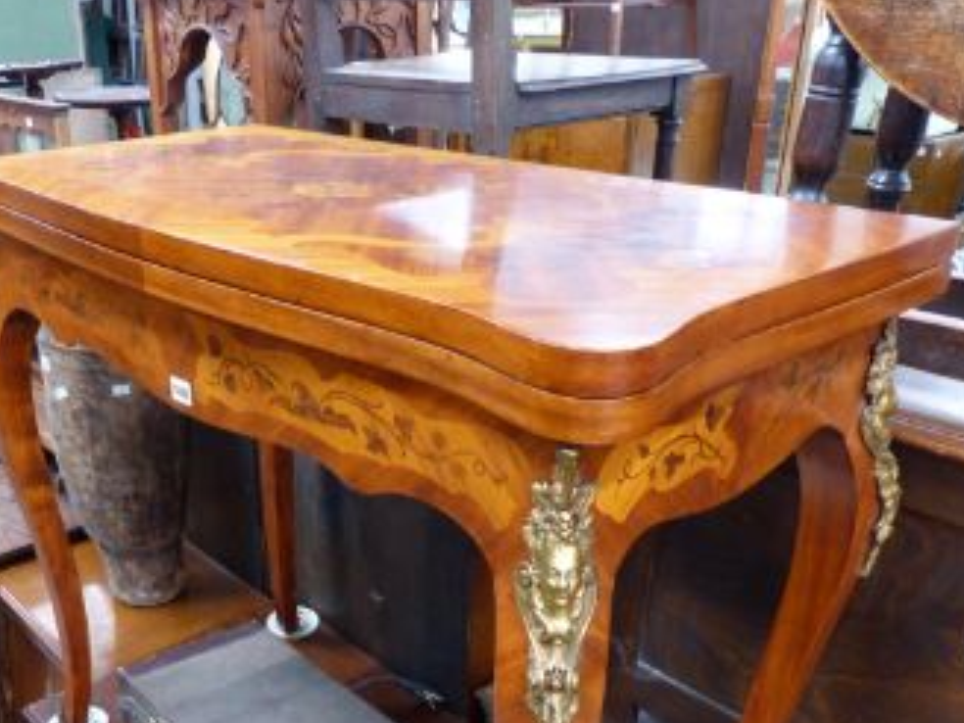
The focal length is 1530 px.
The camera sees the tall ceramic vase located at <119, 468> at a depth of 7.6 ft.
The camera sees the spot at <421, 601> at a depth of 7.0 ft.
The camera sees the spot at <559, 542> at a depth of 3.9 ft.
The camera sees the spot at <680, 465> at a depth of 4.1 ft.
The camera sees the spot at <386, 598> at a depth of 7.3 ft.
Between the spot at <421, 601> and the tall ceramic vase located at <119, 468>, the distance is 1.7 ft.
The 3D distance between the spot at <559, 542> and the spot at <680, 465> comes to 0.5 ft.
